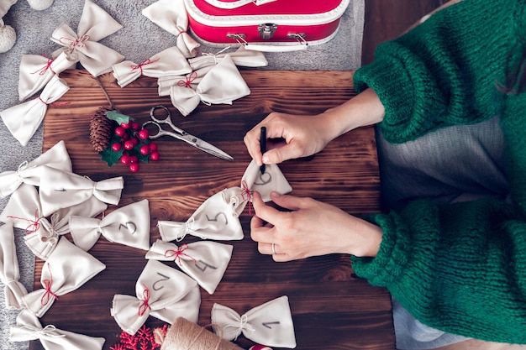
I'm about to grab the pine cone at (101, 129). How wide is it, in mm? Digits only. 35
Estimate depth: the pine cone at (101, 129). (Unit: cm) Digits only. 87.8
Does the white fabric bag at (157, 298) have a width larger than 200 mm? No
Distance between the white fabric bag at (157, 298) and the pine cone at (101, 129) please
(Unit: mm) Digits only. 254
